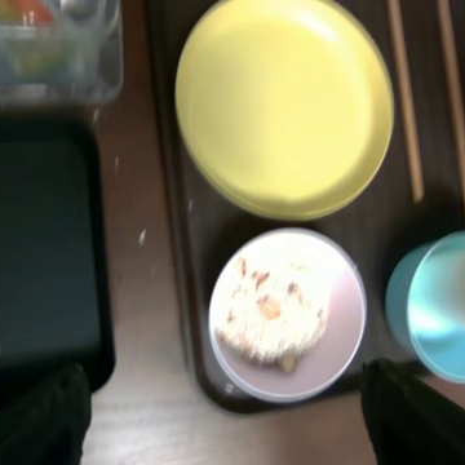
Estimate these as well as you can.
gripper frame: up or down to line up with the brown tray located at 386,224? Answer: The gripper should go down.
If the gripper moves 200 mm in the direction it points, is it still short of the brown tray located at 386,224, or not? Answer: Yep
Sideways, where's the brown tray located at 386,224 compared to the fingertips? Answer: 5.8 in right, approximately.
